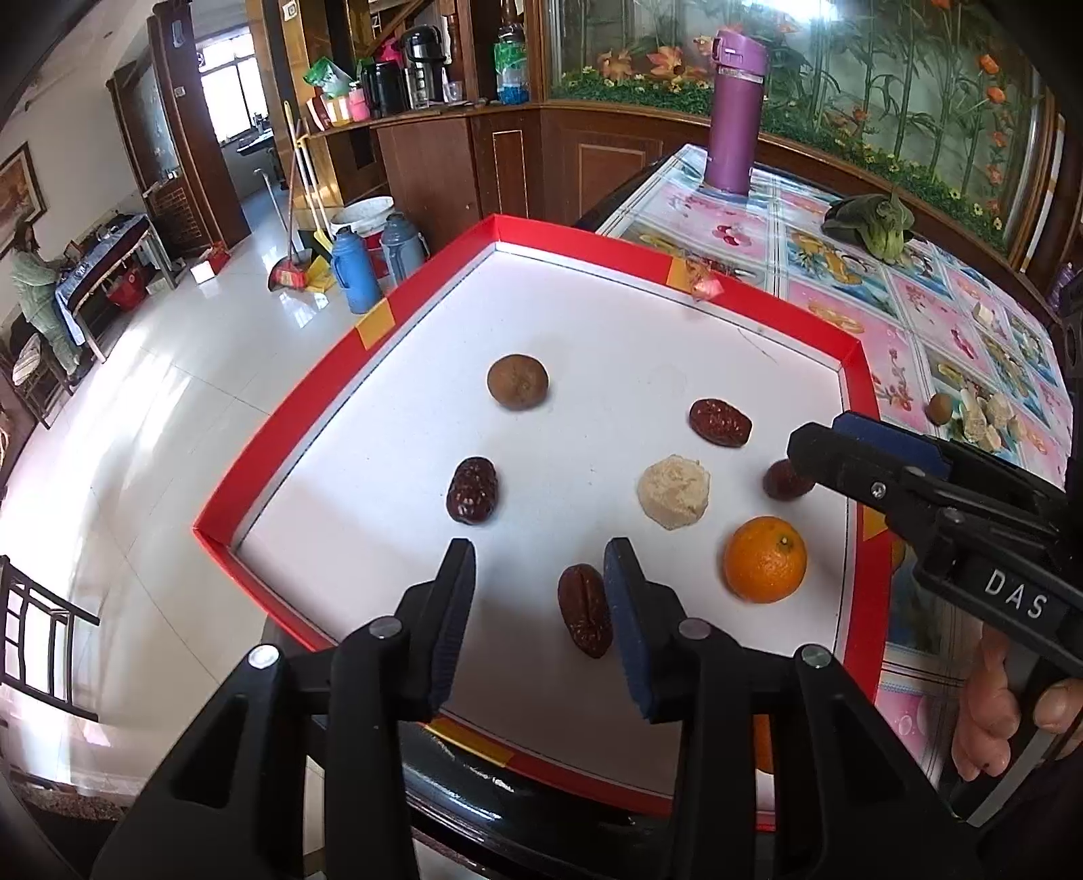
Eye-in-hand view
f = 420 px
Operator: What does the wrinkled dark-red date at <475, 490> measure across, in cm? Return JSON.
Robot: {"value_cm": 1.9}
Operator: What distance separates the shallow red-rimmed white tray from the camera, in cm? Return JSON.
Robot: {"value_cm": 15.9}
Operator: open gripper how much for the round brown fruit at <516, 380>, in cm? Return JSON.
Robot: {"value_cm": 2.6}
